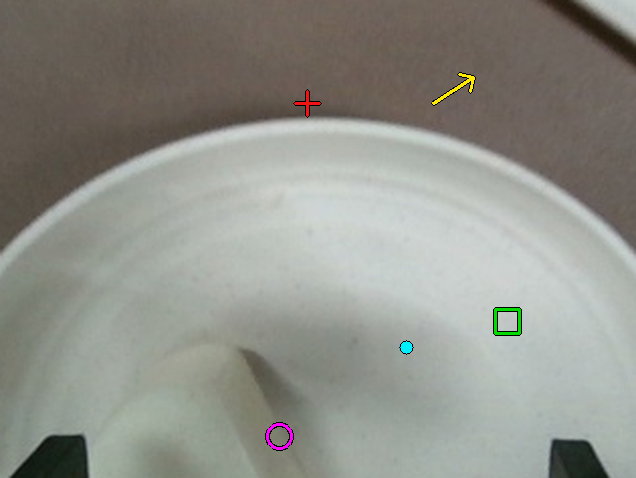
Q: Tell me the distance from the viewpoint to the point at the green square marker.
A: approximately 0.198 m
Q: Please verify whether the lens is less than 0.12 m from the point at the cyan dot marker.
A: no
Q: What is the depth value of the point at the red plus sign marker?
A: approximately 0.195 m
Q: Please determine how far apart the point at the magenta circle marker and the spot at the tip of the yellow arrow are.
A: approximately 0.103 m
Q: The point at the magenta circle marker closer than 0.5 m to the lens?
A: yes
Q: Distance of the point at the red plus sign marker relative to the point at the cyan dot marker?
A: approximately 0.067 m
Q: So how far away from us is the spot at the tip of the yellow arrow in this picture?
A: approximately 0.193 m
